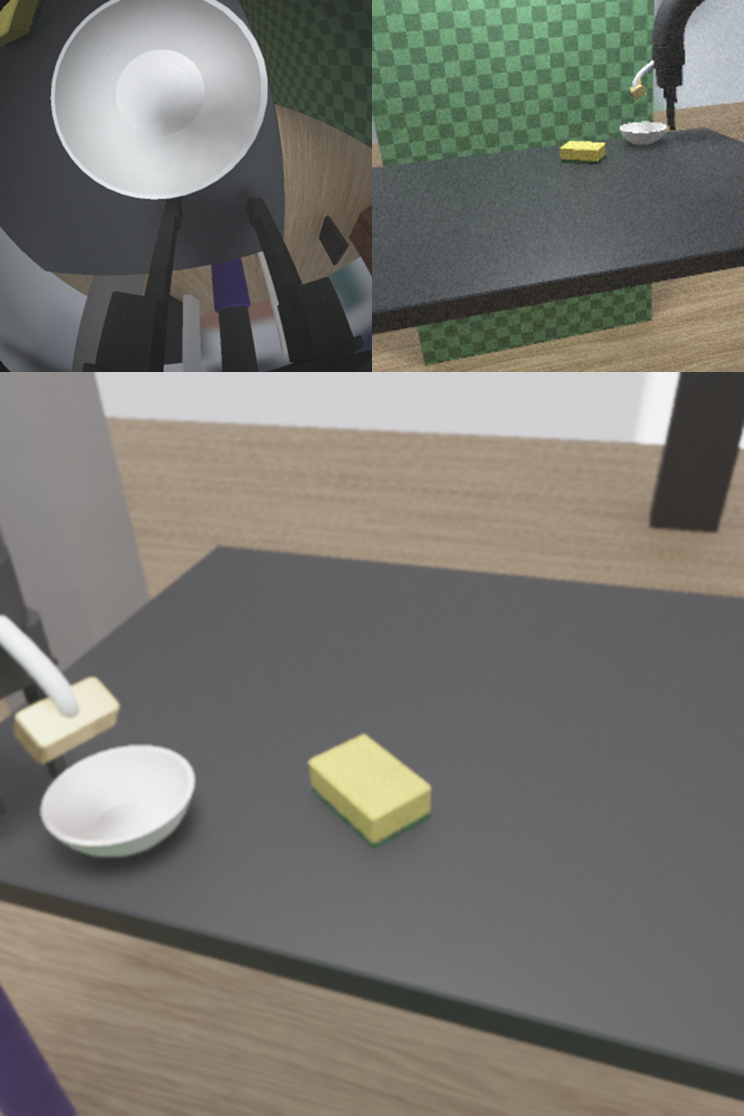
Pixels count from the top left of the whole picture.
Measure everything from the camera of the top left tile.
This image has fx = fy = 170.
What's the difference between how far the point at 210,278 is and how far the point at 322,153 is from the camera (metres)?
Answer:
1.103 meters
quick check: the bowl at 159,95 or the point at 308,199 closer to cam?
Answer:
the bowl at 159,95
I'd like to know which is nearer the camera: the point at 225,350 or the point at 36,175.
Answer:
the point at 36,175
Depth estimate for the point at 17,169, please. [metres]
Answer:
0.132 meters
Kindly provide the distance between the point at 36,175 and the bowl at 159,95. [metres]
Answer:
0.167 meters
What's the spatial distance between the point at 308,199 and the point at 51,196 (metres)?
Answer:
1.686 meters
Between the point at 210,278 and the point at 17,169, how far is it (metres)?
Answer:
2.415 meters
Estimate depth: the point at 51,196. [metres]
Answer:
0.150 meters
